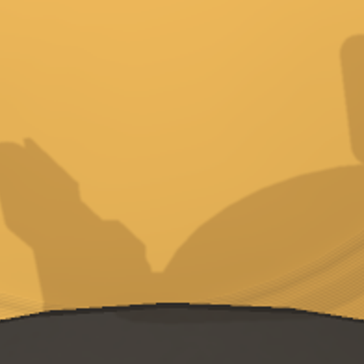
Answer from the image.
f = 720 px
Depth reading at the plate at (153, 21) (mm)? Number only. 114
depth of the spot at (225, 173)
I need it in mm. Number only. 139
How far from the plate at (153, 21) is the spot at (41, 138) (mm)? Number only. 31
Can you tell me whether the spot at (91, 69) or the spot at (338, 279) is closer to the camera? spot at (91, 69)
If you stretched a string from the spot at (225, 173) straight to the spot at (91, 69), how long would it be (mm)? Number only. 35
